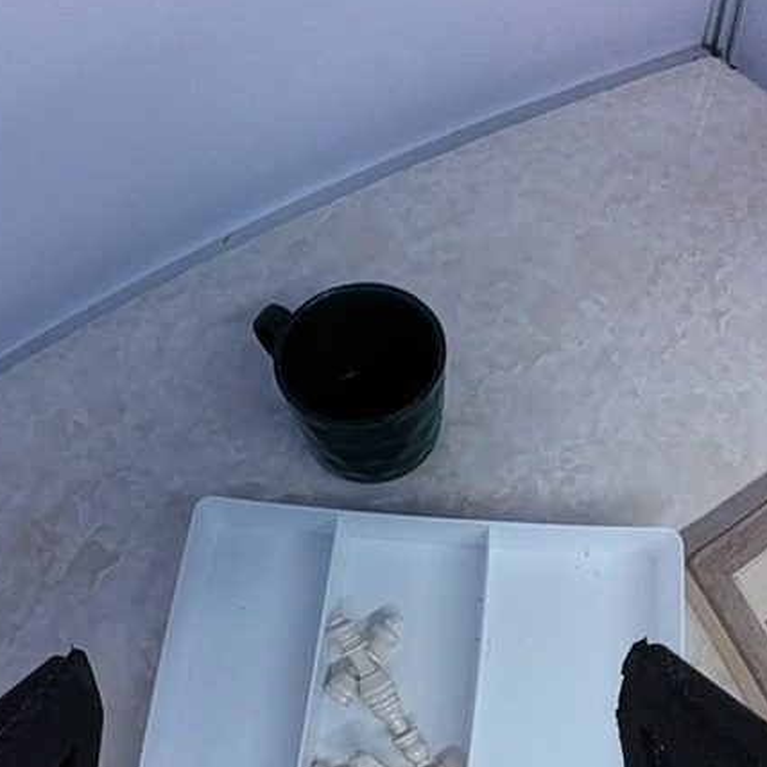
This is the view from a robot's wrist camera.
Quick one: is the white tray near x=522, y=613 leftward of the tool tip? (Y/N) N
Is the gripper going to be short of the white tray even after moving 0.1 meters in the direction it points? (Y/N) Y
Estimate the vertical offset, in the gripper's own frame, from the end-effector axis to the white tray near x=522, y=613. down: 0.165 meters
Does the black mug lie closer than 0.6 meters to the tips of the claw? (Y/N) Y
